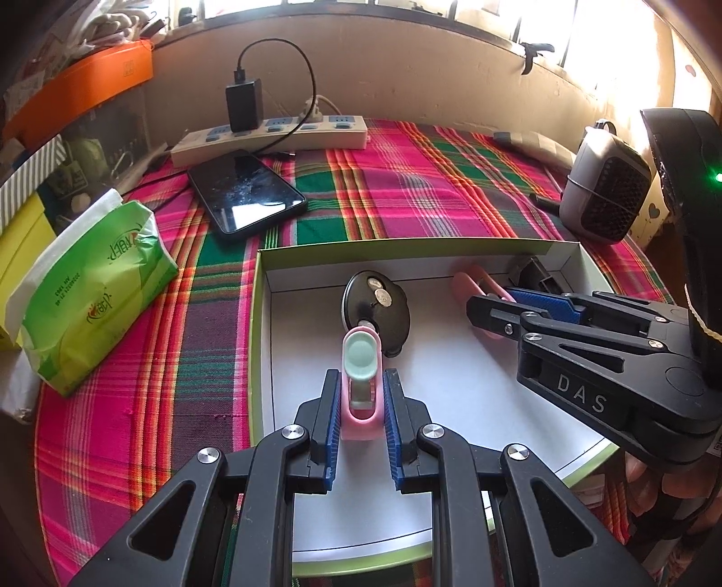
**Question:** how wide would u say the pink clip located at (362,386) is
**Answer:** Around 1.7cm, I'd say.

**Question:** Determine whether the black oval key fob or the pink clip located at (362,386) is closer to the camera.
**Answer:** The nearer one is the pink clip.

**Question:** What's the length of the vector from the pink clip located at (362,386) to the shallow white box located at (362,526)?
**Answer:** Estimated: 6.5cm.

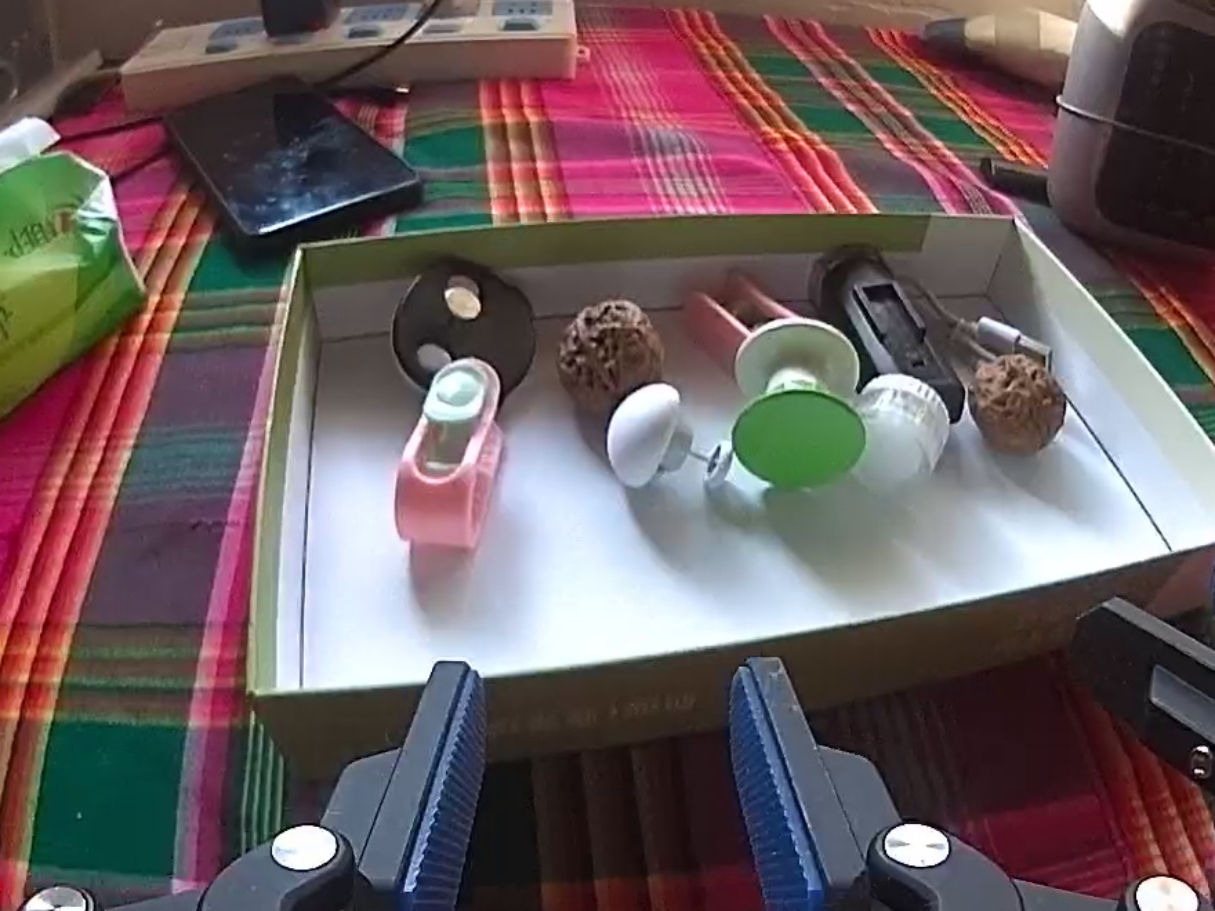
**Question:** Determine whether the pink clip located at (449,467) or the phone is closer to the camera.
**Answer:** The nearer one is the pink clip.

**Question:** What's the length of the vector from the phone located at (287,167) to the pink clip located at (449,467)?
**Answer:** Estimated: 19.6cm.

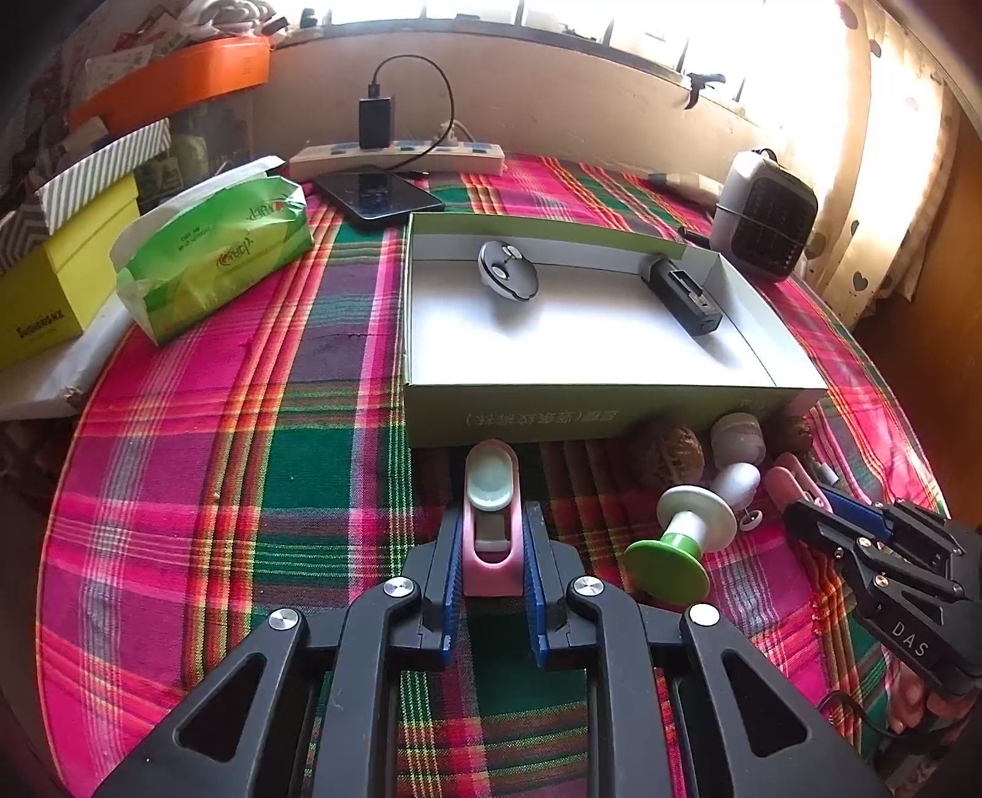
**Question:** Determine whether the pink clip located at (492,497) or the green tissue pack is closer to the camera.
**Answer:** The nearer one is the pink clip.

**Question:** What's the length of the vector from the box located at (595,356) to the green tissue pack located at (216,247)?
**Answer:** Estimated: 23.5cm.

